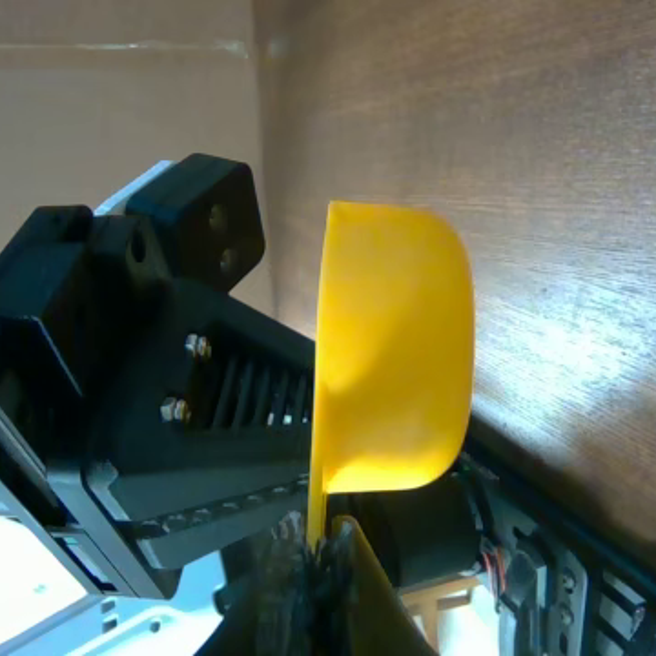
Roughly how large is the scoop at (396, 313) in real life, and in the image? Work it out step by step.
Real size ≈ 5.3 cm
Endpoints: (387, 489), (402, 209)
Apparent size = √((402 − 387)² + (489 − 209)²) = 280 px
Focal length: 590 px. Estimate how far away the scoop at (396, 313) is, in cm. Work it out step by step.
Distance = focal length × real size ÷ apparent size = 590 × 5.3 ÷ 280 = 11.2 cm
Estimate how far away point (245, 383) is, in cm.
15.2
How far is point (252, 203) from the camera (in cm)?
22.1
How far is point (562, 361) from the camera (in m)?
0.300
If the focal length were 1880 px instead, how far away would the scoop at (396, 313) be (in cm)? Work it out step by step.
Distance = focal length × real size ÷ apparent size = 1880 × 5.3 ÷ 280 = 35.6 cm
